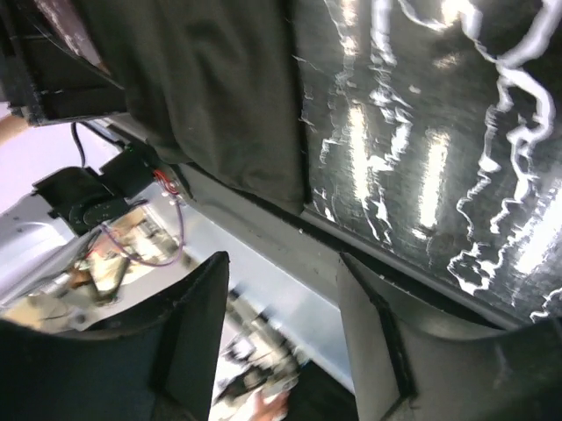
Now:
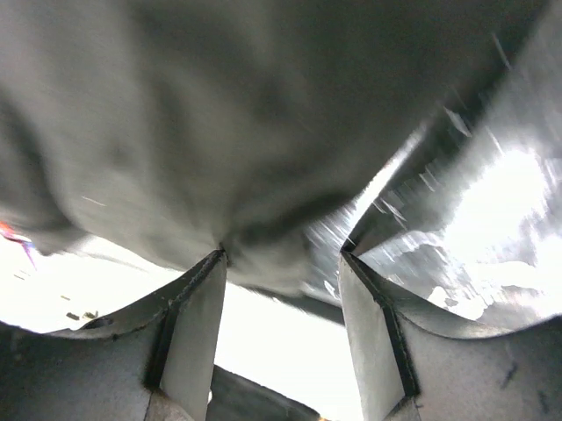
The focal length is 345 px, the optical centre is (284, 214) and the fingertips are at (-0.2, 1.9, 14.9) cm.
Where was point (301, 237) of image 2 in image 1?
[299, 166]
